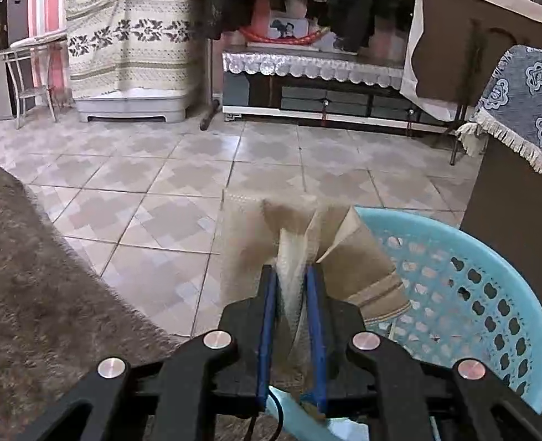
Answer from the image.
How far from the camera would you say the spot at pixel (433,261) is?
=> About 12.5 in.
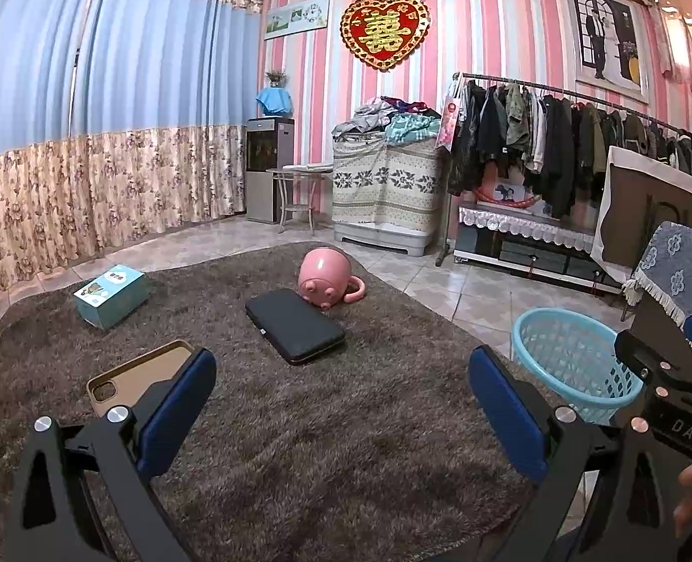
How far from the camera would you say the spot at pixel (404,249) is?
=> About 88.2 in.
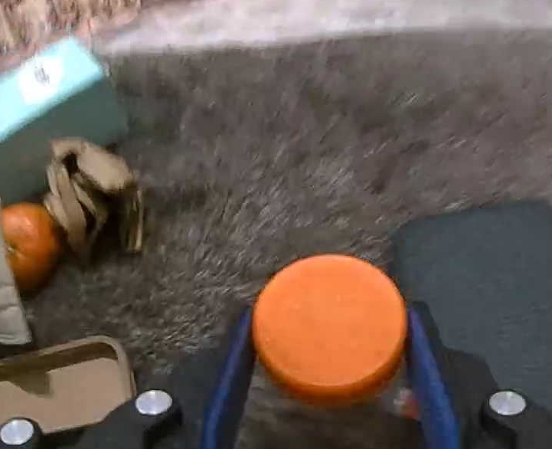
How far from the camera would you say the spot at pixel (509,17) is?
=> About 61.9 in.
